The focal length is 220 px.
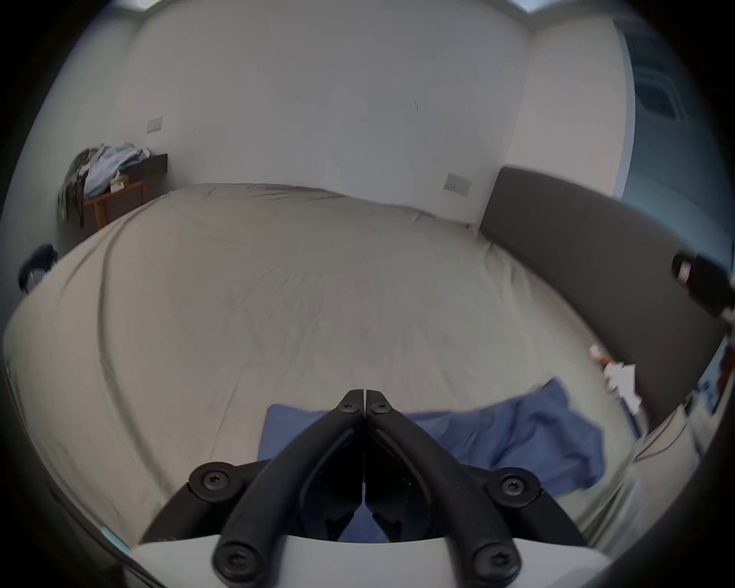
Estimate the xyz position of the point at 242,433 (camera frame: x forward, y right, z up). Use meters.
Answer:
(0.169, -0.128, -0.141)

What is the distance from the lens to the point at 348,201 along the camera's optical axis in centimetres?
108.8

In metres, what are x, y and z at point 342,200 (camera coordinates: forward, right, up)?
(1.089, -0.136, 0.507)

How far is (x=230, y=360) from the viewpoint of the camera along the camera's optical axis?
23.3cm

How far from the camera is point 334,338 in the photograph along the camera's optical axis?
310mm

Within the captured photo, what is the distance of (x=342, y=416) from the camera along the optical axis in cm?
8.0

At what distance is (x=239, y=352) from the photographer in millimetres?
247

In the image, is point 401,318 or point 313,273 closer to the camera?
point 401,318

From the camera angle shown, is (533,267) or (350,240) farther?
(533,267)

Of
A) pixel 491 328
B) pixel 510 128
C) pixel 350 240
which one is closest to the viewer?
pixel 491 328

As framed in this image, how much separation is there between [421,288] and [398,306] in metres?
0.11

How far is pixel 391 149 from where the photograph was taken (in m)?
1.08

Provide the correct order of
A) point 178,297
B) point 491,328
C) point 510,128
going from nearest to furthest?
point 178,297 → point 491,328 → point 510,128

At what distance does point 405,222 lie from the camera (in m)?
0.97

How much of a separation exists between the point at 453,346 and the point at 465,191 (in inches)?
49.80

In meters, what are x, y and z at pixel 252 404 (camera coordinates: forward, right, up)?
(0.198, -0.126, -0.120)

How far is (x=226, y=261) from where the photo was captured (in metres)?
0.41

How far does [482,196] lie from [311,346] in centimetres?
148.1

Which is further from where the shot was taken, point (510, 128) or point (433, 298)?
point (510, 128)

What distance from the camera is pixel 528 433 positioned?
18.7 cm

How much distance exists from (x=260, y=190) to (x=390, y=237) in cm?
78.3

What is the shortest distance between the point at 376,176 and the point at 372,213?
378 millimetres

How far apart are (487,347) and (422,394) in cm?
18.5
